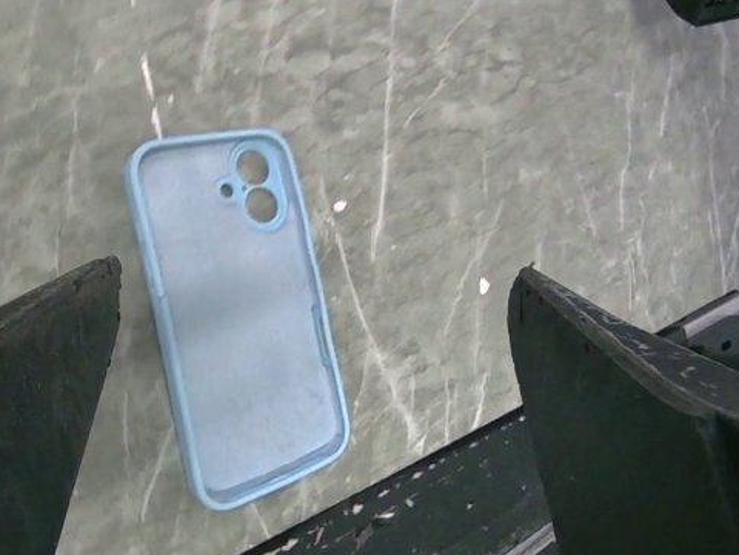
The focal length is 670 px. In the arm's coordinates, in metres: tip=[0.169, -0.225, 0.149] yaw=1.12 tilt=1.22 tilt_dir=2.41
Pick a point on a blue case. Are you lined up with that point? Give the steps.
Blue case: pixel (239, 304)
Going straight down, the gripper lands at: (106, 311)
Error right in the image: about 0.056 m
Error up in the image: about 0.006 m
Image right, in the arm's axes = (cos(yaw), sin(yaw)) = (cos(1.12), sin(1.12)) = (0.436, 0.900)
Image up, in the arm's axes = (-sin(yaw), cos(yaw)) = (-0.900, 0.436)
Move = error right * image right + error up * image up = 0.056 * (0.436, 0.900) + 0.006 * (-0.900, 0.436) = (0.019, 0.053) m
Goal = tip + move = (0.169, -0.225) + (0.019, 0.053) = (0.188, -0.172) m
Length of the move = sqrt(0.019^2 + 0.053^2) = 0.056 m
Lined up (within 0.02 m)? 0.056 >= 0.02, so no
